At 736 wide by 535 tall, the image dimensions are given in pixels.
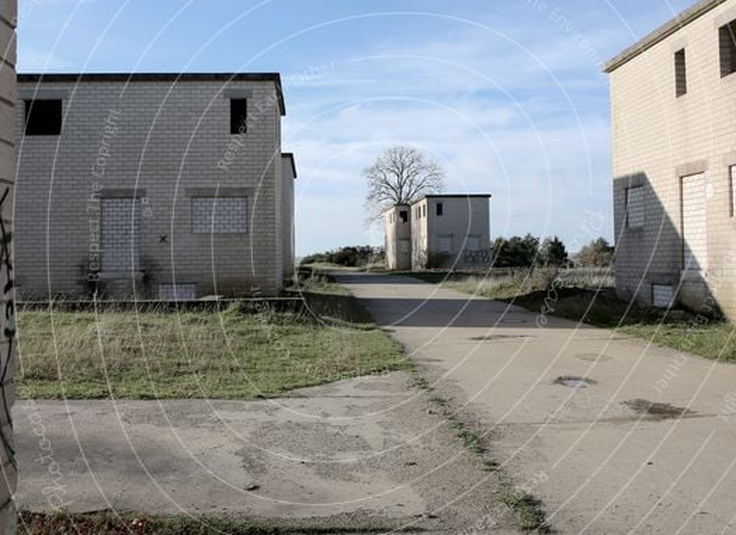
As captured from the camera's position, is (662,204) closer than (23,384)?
No

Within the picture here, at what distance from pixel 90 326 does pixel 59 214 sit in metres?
6.86

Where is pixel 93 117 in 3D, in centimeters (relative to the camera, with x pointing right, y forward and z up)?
(-726, 1909, 397)

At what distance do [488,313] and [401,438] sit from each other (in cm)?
1263

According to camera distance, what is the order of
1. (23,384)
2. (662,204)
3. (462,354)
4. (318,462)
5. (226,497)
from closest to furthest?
1. (226,497)
2. (318,462)
3. (23,384)
4. (462,354)
5. (662,204)

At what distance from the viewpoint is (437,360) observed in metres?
11.1

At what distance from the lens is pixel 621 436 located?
6328 mm

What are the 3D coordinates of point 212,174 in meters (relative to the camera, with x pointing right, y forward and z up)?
(-4.04, 18.73, 2.41)

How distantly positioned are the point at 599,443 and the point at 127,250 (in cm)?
1533

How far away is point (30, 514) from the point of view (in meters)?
4.22

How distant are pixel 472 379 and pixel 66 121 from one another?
14521 millimetres

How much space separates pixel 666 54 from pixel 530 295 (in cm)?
868

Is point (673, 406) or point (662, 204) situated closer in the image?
point (673, 406)

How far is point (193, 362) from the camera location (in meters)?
10.1

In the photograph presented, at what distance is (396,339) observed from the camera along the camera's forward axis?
13.6 meters

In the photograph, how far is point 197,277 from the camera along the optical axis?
1877 cm

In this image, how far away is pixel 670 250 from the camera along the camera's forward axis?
55.2 feet

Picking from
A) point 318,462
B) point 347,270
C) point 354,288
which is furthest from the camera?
point 347,270

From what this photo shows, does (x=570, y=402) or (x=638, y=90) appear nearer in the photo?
(x=570, y=402)

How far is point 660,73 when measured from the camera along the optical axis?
17.1 metres

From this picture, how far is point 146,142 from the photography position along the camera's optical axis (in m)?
18.9

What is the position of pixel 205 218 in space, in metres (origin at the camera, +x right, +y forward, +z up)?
(-4.25, 18.85, 1.29)

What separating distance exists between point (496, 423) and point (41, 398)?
16.2 feet
